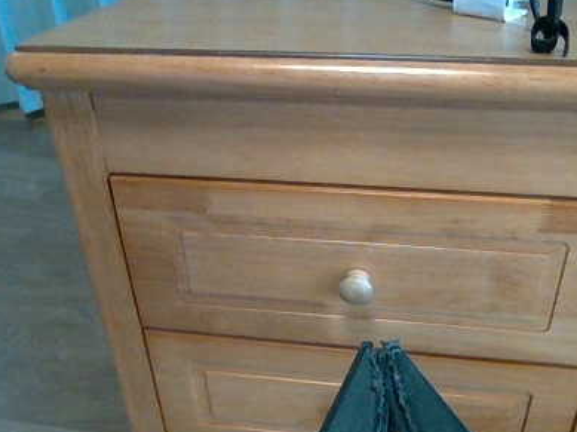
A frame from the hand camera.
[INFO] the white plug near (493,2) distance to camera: 0.431 meters.
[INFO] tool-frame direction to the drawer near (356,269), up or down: Down.
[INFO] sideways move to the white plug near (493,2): Right: 0.120 meters.
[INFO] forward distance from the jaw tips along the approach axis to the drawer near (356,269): 0.288 meters.
